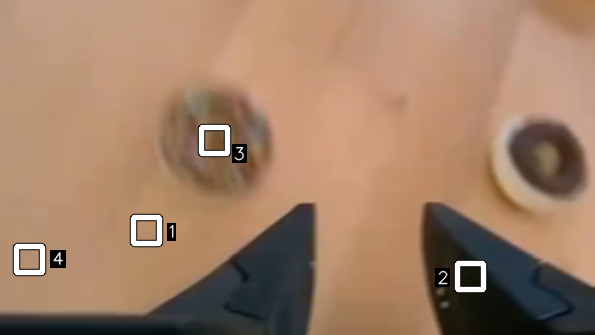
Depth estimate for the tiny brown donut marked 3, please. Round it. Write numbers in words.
Twenty-three centimetres

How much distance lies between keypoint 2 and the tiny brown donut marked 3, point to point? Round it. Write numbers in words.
Sixteen centimetres

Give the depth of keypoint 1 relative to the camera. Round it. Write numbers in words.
Twenty-one centimetres

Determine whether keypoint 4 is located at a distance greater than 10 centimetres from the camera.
Yes

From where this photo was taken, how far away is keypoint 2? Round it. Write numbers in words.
Eight centimetres

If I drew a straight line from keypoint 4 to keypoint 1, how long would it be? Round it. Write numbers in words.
Five centimetres

